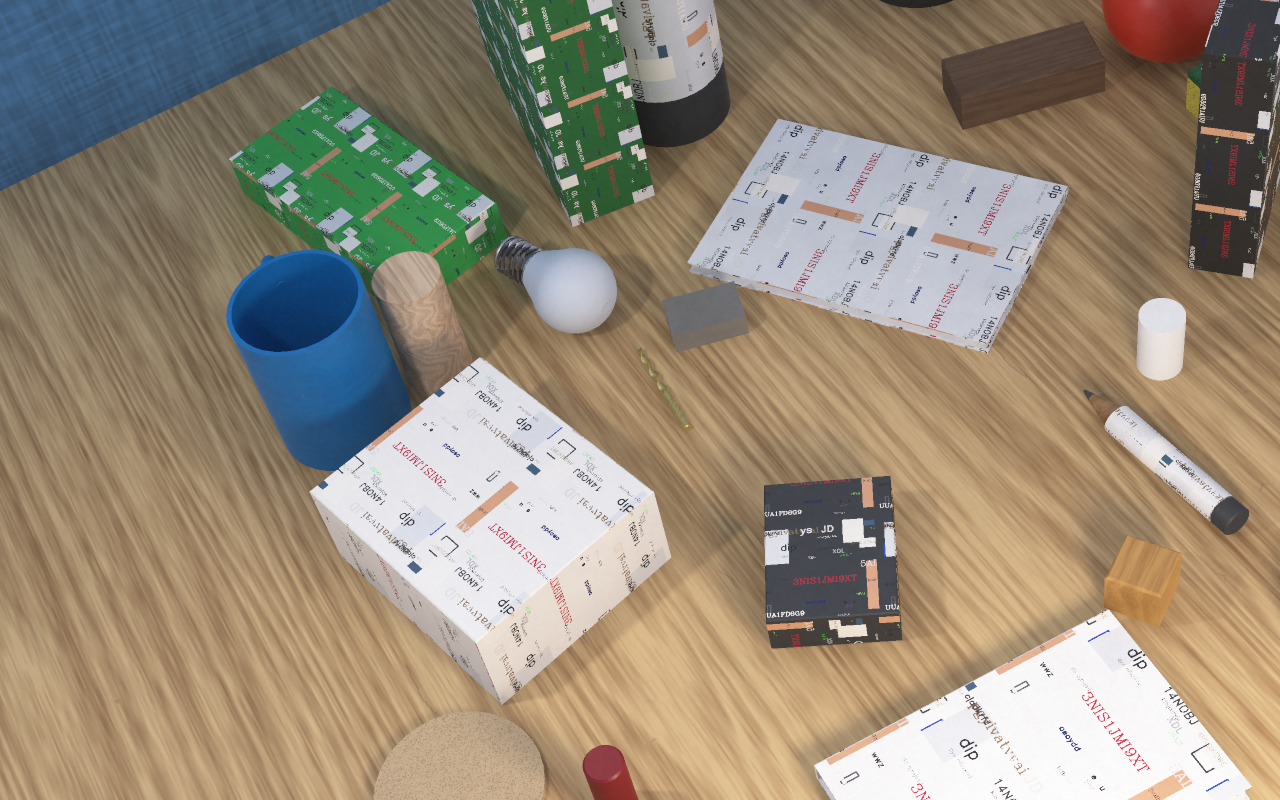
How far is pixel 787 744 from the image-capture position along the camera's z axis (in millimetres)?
1030

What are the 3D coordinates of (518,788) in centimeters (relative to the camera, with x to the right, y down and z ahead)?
(-6.3, 20.0, 103.5)

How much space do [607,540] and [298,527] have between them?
214mm

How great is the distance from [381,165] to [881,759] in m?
0.533

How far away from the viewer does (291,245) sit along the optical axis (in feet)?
4.333

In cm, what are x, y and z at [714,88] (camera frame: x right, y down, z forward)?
(4.8, -20.2, 130.2)

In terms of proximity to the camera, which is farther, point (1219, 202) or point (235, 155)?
point (235, 155)

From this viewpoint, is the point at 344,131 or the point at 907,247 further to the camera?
the point at 344,131

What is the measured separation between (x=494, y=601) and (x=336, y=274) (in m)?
0.242

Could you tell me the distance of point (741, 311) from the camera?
119.9 centimetres

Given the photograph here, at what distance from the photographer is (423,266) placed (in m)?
1.166

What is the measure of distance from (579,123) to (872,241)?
19.3cm

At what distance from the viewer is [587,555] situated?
1.054 meters

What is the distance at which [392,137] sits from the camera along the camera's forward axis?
4.325ft

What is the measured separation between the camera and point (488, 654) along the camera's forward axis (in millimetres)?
1037

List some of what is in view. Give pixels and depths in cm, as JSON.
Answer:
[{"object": "box", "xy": [493, 526], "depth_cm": 106.8}, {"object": "mug", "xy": [328, 375], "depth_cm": 113.0}]

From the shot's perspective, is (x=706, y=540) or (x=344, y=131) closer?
(x=706, y=540)

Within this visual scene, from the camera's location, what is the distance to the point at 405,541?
3.515 feet
